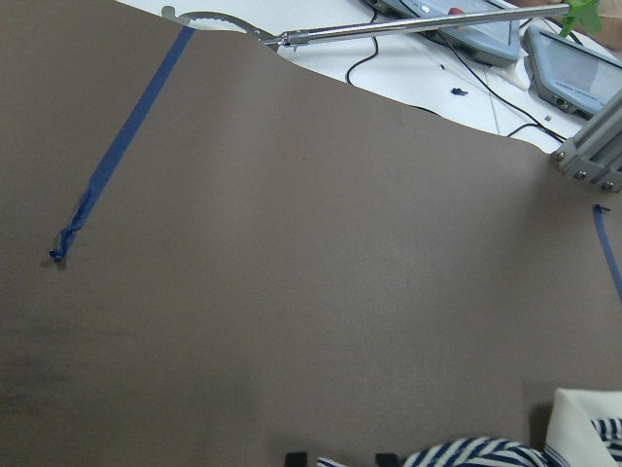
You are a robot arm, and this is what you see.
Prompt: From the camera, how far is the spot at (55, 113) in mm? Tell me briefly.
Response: Approximately 296mm.

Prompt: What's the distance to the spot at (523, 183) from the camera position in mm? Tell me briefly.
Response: Depth: 412mm.

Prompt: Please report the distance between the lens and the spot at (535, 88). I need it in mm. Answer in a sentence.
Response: It's roughly 767mm from the lens.

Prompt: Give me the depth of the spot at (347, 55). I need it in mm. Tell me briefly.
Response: Around 652mm.

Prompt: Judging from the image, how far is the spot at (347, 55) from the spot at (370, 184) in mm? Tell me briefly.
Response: Estimated: 375mm.

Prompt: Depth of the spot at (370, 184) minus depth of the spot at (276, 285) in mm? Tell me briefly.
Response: By about 78mm.

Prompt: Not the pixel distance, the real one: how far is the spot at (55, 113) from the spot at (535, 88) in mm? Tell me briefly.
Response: 743mm or so.

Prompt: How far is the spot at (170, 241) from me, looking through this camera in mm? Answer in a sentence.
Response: It's 266mm away.

